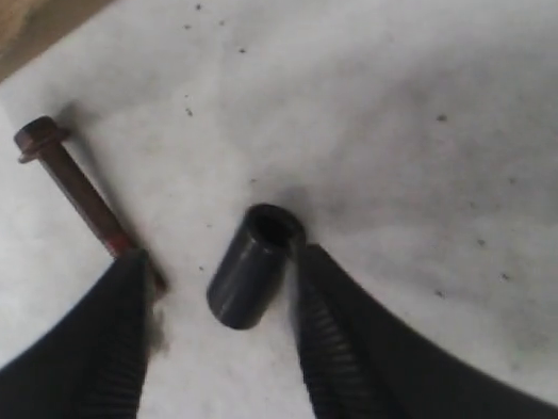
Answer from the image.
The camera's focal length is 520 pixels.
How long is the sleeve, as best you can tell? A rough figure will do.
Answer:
I'd put the sleeve at 4 centimeters.
